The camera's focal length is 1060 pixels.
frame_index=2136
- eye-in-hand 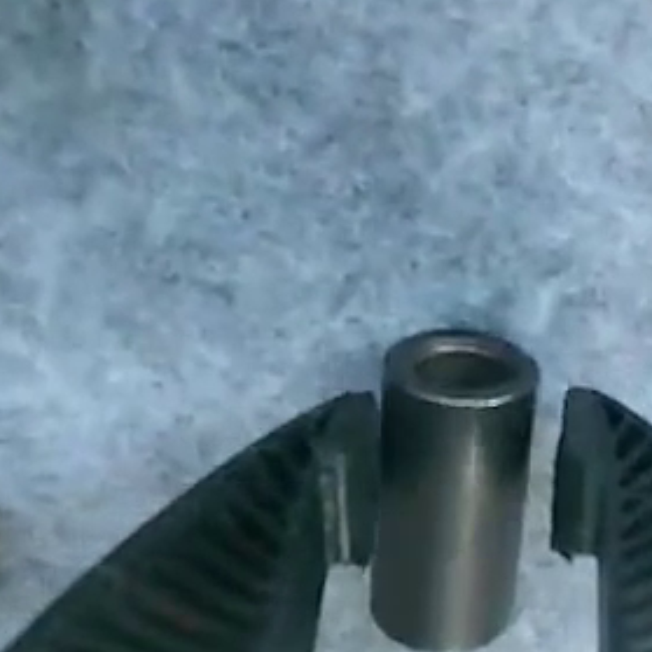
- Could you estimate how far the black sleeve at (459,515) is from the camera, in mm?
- 109 mm
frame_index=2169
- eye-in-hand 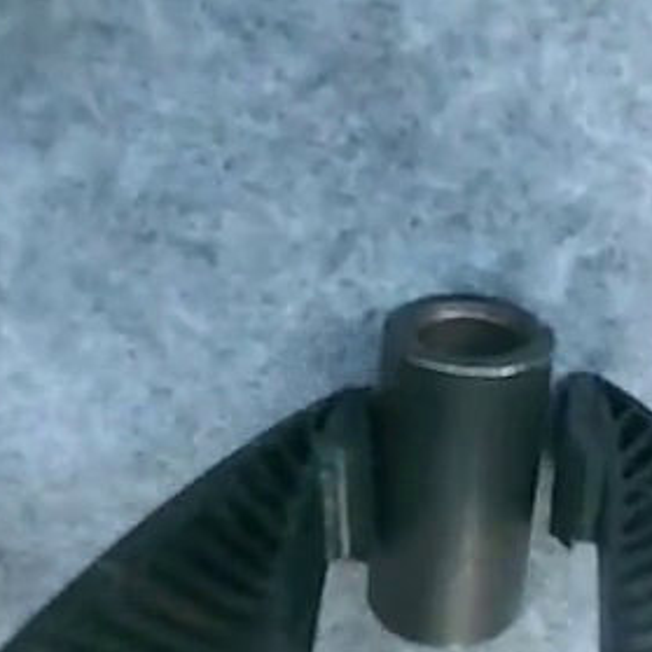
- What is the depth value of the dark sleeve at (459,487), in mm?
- 107 mm
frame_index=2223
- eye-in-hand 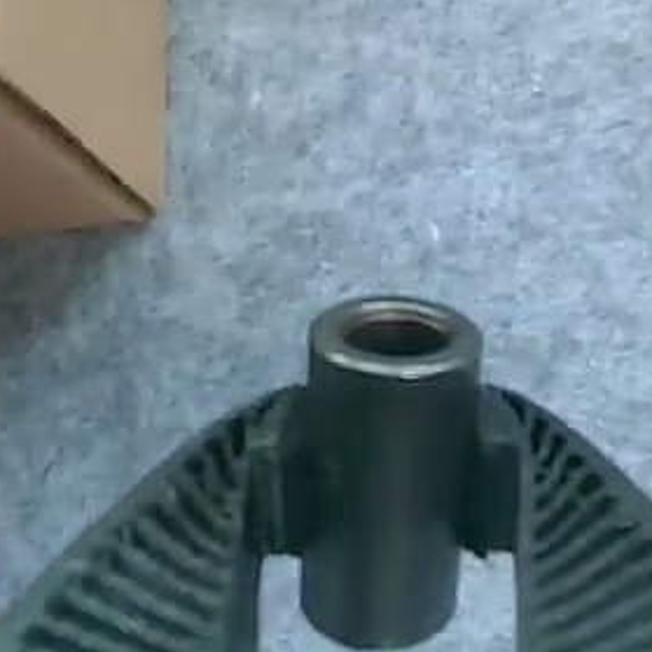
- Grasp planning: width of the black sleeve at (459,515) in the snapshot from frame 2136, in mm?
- 15 mm
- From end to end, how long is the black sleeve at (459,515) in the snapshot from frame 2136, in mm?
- 35 mm
